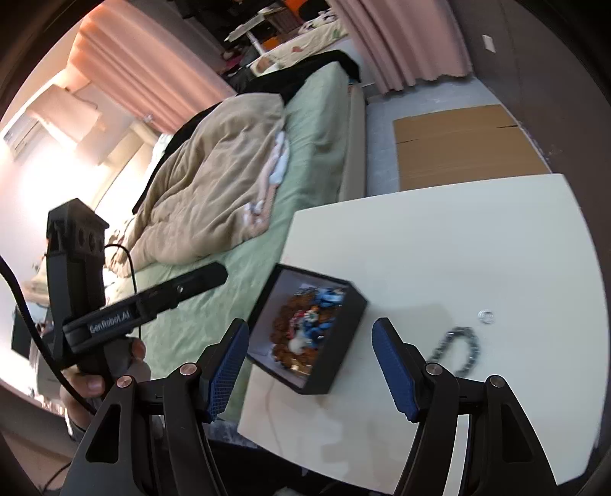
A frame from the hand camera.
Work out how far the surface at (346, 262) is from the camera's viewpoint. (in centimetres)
30.0 cm.
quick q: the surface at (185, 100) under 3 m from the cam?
Yes.
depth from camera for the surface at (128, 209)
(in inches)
60.8 in.
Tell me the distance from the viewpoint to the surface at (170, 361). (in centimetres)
42.1 cm.
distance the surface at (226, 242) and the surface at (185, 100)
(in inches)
75.2 in.
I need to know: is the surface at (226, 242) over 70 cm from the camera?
No.
